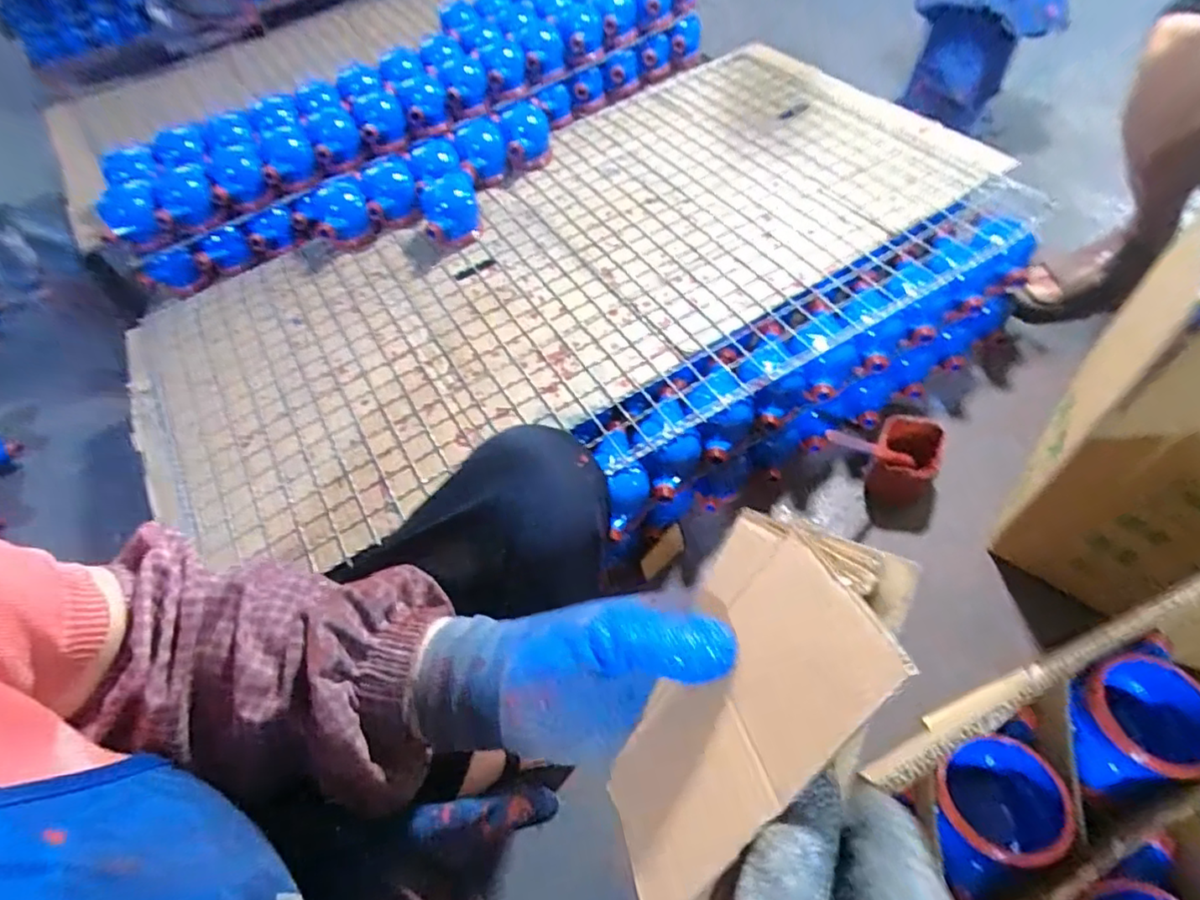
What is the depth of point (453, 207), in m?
0.874
